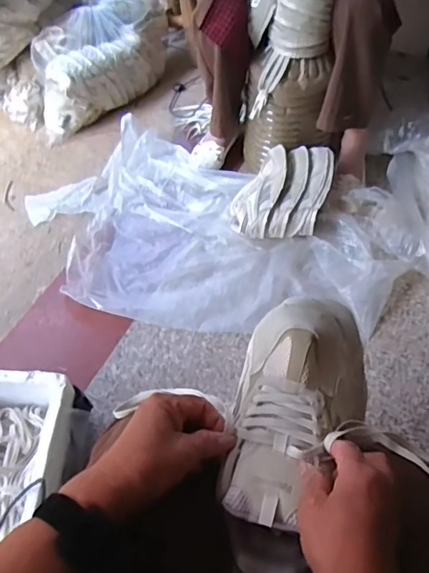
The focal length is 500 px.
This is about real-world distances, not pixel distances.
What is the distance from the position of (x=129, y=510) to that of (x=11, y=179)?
3.993 ft

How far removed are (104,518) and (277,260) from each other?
2.746ft

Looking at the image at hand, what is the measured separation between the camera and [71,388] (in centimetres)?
81.8

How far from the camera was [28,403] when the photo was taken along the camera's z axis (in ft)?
2.700

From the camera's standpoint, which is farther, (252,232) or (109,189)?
(109,189)

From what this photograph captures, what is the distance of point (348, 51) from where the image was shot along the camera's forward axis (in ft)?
3.208

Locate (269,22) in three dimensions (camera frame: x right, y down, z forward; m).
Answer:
(0.109, -0.527, 1.003)

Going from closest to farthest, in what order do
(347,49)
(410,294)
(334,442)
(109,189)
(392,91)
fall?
(334,442) < (347,49) < (410,294) < (109,189) < (392,91)

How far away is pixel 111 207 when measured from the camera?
1197 millimetres

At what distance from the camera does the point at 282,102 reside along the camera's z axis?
1.083 m

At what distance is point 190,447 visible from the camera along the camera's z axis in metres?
0.396

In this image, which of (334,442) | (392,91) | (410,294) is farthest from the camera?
(392,91)

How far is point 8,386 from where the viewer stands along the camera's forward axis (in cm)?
80.6

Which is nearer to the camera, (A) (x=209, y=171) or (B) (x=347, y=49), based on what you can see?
(B) (x=347, y=49)

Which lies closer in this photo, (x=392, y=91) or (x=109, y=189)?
(x=109, y=189)

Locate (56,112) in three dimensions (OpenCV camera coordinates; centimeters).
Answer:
(-44.3, -48.6, 140.2)

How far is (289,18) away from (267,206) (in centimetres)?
36.5

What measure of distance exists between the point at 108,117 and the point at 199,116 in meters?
0.302

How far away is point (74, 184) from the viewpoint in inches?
51.15

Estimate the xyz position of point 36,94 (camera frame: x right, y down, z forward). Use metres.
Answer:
(-0.529, -0.571, 1.488)

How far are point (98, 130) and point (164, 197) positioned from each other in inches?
16.76

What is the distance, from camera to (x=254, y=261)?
112.3cm

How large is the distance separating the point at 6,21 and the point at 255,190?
0.836 metres
